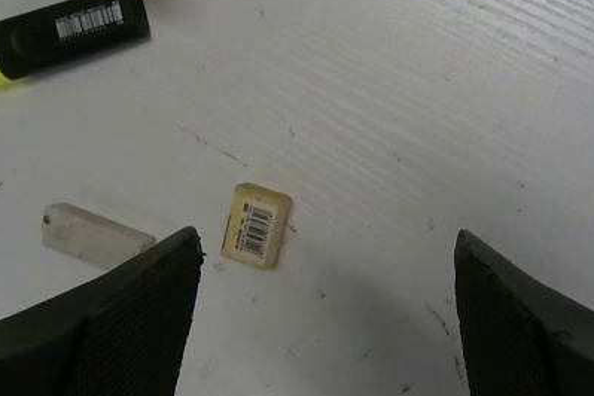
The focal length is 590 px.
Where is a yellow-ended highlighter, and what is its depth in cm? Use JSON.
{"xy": [57, 34], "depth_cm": 25.7}
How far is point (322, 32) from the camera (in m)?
0.241
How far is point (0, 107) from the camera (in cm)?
28.7
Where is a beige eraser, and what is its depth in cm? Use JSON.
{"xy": [258, 209], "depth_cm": 24.6}
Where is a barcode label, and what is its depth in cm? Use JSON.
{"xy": [97, 18], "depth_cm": 25.2}
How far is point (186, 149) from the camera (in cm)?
26.4
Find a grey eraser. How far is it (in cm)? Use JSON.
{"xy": [79, 234], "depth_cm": 27.3}
